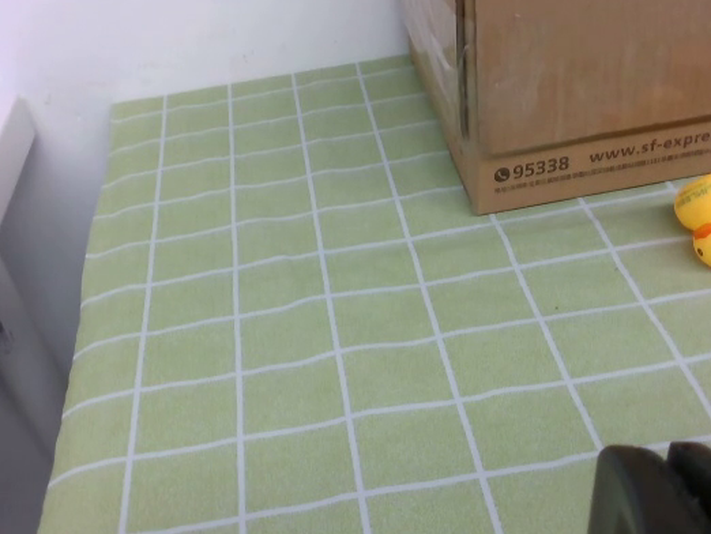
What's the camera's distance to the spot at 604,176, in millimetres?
It's roughly 443 millimetres from the lens.
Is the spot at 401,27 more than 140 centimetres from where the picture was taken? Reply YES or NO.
NO
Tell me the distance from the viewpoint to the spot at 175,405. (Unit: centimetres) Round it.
It's about 37 centimetres away.
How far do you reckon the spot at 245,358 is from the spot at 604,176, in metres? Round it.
They're about 0.21 metres apart.
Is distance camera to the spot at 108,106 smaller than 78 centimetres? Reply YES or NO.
YES
